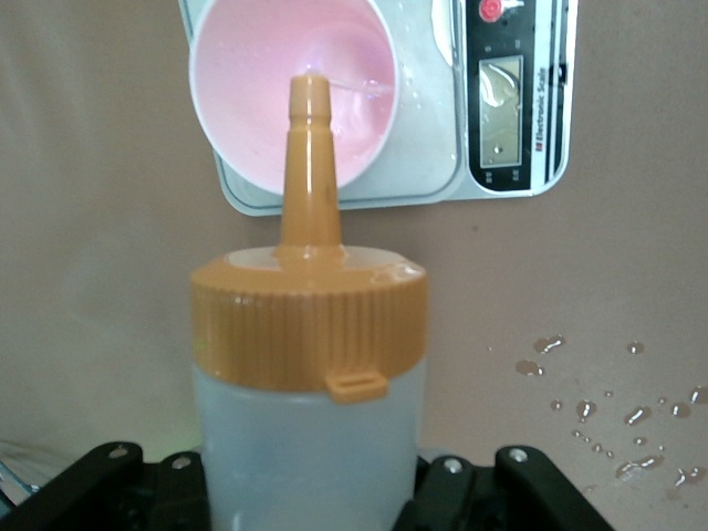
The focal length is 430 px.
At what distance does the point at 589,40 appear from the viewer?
0.730ft

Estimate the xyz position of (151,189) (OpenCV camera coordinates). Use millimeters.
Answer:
(-154, -58, 318)

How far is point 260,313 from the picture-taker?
0.069m

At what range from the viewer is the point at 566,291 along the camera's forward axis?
0.903 feet

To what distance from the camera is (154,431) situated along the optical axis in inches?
16.62

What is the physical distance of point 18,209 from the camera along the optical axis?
1.162ft

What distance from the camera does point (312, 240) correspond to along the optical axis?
124 mm

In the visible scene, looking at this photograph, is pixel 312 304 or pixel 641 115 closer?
pixel 312 304

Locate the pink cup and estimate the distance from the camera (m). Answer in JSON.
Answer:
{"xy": [249, 89], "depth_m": 0.175}

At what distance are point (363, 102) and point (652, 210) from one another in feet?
0.584

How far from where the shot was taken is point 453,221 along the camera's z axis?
0.276 m

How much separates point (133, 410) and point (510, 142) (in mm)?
413

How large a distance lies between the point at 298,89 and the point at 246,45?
26 millimetres

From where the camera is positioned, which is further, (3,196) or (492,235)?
(3,196)

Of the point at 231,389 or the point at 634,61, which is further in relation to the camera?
the point at 634,61

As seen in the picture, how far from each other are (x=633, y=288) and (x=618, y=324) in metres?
0.027

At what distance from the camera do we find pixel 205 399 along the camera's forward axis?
7.9cm

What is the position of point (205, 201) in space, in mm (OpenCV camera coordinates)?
(-111, -48, 312)
